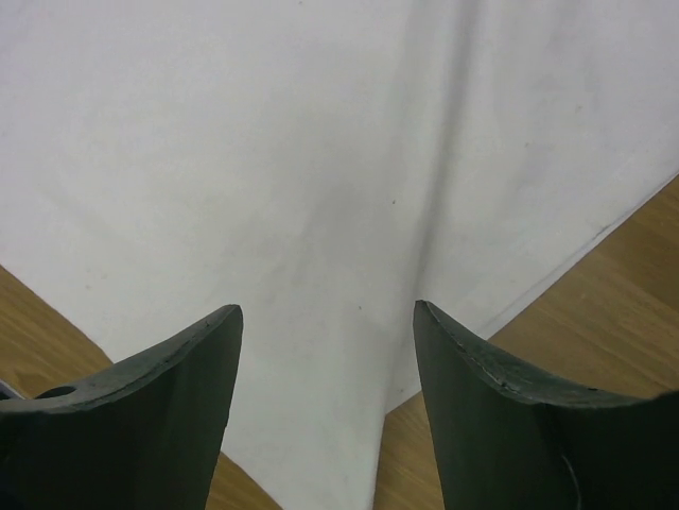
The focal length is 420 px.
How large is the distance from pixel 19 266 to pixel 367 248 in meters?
0.271

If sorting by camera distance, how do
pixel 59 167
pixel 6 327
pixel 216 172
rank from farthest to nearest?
pixel 6 327
pixel 59 167
pixel 216 172

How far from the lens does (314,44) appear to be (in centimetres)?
24.6

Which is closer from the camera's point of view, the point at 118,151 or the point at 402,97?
the point at 402,97

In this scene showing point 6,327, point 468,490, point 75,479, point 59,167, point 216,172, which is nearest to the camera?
point 75,479

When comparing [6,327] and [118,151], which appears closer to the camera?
[118,151]

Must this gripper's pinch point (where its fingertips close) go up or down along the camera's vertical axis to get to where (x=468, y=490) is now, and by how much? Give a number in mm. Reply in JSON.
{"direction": "down", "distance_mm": 30}

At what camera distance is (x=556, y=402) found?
0.063m

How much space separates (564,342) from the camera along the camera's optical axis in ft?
0.779

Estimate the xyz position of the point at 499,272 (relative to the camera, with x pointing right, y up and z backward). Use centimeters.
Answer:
(9.0, -0.8, -24.0)

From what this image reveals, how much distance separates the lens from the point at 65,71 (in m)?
0.286

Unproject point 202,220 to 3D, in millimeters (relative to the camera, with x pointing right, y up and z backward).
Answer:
(-93, 25, -278)

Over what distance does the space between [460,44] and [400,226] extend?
0.347 feet

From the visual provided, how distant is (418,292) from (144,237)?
0.190 metres

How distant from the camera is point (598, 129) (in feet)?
0.719

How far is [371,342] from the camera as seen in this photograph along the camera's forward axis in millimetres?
263

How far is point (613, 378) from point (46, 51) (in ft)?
1.377

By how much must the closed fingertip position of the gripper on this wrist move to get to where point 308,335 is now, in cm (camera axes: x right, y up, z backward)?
(-1.6, -3.1, -12.3)

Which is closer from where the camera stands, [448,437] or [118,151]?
[448,437]

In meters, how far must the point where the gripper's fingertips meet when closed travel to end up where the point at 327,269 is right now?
0.115

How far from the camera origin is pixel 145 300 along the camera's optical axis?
0.296m

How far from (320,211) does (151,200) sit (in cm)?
12.1

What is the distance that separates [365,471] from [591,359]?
6.16 inches

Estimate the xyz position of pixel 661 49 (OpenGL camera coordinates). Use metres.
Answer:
(0.161, 0.105, -0.208)

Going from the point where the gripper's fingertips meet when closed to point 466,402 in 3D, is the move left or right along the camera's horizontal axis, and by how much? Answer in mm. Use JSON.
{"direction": "right", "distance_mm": 32}

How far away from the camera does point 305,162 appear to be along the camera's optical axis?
0.257 metres

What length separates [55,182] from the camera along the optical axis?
300 mm
